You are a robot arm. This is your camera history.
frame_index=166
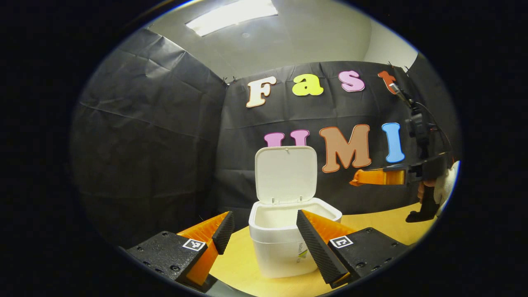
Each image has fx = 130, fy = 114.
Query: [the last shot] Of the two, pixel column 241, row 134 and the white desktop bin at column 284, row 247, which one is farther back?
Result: pixel column 241, row 134
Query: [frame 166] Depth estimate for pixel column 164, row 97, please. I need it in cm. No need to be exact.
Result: 48
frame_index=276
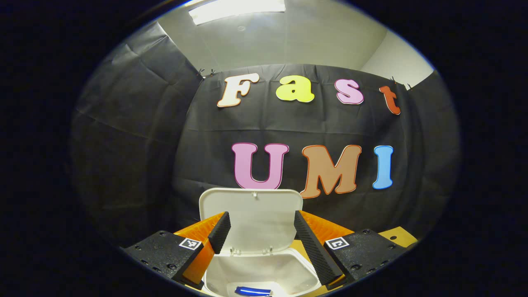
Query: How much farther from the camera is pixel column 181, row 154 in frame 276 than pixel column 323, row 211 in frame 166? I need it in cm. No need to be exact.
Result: 41
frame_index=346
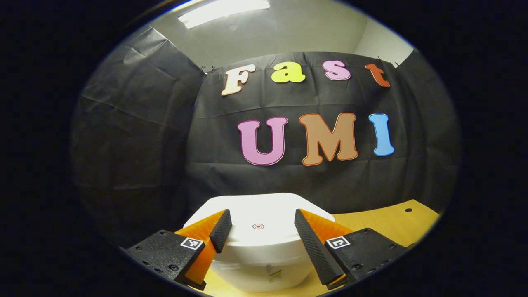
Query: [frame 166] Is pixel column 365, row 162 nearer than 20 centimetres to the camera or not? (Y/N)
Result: N.
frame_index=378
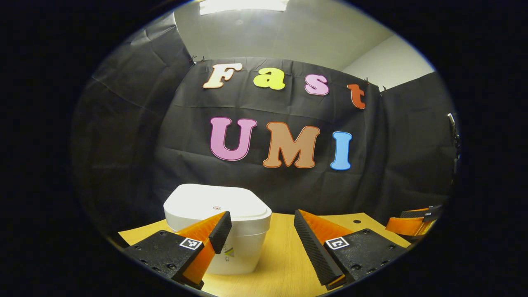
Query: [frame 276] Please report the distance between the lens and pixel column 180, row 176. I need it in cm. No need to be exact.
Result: 69
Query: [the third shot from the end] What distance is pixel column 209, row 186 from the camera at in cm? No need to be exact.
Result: 66
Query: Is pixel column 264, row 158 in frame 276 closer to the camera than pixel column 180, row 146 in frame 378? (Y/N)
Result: Y.
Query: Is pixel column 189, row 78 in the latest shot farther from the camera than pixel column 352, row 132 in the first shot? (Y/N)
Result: Y.
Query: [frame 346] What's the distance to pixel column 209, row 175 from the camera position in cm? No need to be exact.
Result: 78
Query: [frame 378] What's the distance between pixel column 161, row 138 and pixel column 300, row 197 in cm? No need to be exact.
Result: 103
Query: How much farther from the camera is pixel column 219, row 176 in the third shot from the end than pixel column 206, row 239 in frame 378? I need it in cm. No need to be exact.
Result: 58
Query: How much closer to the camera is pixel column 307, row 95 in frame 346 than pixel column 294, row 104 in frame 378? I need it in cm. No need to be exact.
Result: 11
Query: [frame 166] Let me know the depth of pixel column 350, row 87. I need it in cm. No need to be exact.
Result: 63
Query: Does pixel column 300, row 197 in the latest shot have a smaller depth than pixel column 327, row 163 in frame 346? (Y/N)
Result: N.
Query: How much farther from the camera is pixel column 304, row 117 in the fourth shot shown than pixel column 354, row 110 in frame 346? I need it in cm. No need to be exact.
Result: 18
